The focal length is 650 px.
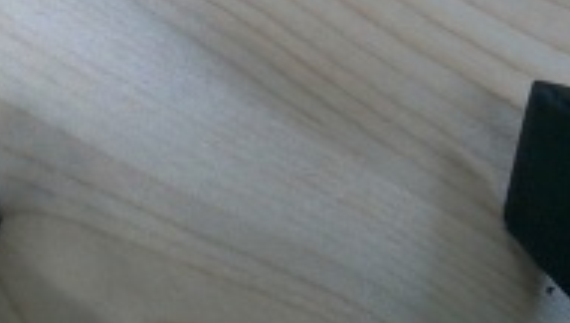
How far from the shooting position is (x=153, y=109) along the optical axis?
10.7 cm

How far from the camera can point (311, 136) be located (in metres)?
0.11

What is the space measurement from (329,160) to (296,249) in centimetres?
1.6

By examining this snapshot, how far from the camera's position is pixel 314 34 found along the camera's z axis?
116mm

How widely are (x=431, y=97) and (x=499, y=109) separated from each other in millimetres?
11

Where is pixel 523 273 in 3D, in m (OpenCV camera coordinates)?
(0.035, 0.016, 0.106)

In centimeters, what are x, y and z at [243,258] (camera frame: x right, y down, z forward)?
(-0.7, 1.4, 10.0)

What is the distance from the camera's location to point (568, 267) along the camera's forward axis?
0.281ft

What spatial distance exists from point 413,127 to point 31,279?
66 millimetres

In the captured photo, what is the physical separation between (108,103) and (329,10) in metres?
0.04

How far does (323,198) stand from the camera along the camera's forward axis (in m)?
0.11

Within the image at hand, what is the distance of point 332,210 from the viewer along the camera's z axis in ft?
0.34

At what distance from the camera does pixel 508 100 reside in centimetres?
11.6

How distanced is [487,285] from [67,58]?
7.6cm

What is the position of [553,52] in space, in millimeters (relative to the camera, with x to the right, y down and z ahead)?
(47, -20, 121)

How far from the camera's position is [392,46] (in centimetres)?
11.8

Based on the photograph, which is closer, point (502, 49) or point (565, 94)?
point (565, 94)

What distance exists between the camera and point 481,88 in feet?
0.38

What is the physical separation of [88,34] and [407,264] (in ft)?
0.21
